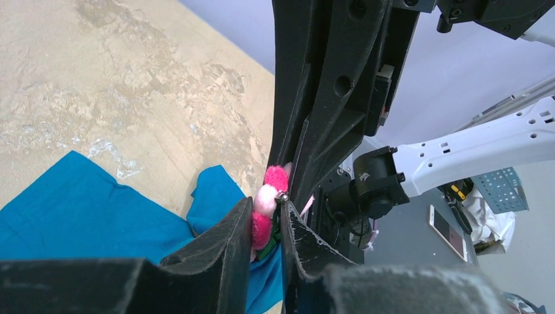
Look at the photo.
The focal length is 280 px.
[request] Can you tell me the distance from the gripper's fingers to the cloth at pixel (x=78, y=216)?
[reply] 0.232 m
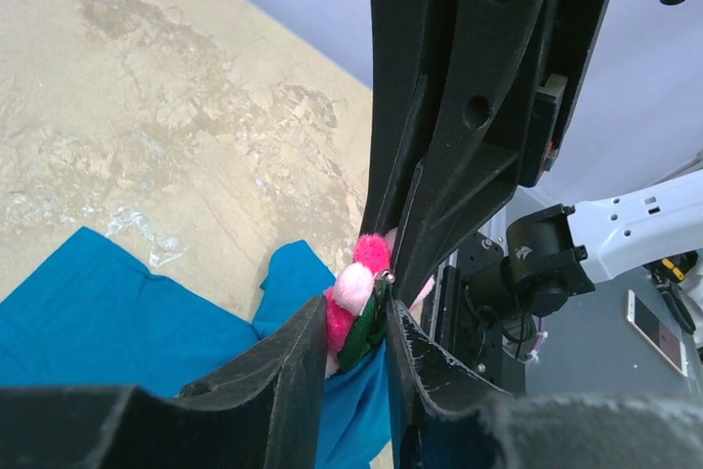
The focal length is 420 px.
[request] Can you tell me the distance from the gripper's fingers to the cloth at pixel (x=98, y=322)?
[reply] 0.226 m
